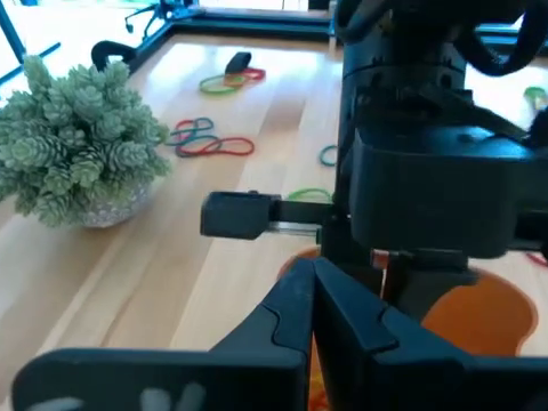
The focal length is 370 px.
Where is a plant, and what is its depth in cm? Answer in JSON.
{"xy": [74, 133], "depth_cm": 27.2}
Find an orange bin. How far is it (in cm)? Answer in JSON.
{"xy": [483, 315], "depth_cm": 22.4}
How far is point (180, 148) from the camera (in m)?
0.45
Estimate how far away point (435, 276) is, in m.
0.16
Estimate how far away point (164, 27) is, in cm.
69.6
